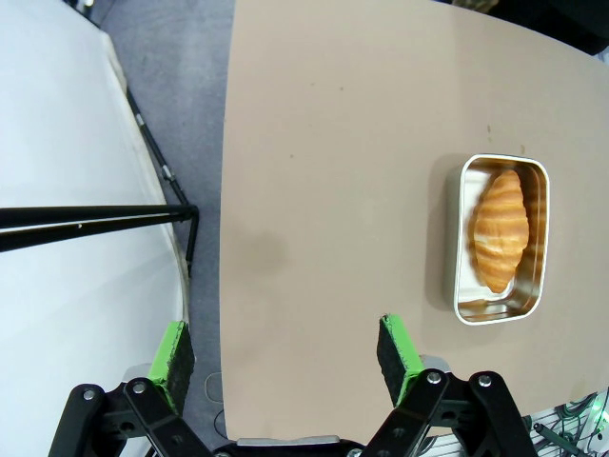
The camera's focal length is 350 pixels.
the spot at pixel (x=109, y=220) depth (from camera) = 608 mm.
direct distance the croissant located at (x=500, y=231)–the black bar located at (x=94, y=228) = 626 mm.
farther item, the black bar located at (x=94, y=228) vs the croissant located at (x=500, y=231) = The black bar.
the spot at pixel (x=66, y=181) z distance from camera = 735 mm.
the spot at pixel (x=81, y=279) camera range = 715 mm.
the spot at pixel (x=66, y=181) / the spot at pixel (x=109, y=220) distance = 277 mm.
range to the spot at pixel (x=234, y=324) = 393 mm.
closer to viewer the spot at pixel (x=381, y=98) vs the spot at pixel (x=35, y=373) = The spot at pixel (x=381, y=98).
